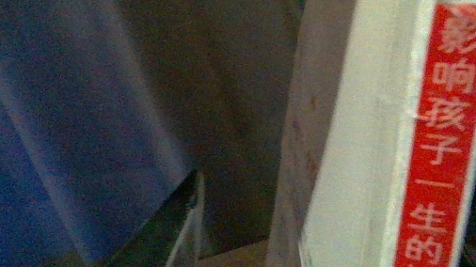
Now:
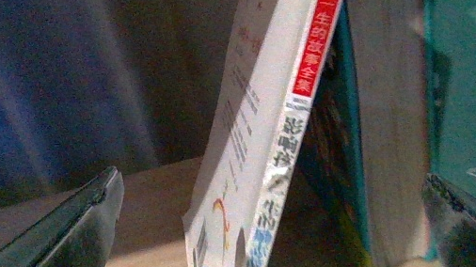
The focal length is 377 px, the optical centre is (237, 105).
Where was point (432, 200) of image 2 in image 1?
on the gripper
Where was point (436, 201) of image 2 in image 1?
on the gripper
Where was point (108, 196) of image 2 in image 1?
on the gripper
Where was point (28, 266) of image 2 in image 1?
on the gripper
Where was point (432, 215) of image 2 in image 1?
on the gripper
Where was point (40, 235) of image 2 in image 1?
on the gripper
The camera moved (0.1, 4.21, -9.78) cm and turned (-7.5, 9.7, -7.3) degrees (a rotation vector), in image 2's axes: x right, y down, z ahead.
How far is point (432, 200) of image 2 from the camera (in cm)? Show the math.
Same point in image 1: it moves with the camera, so can't triangulate
Estimated depth ≈ 9.7 cm
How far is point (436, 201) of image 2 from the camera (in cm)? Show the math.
Same point in image 1: it moves with the camera, so can't triangulate
Estimated depth ≈ 9.5 cm
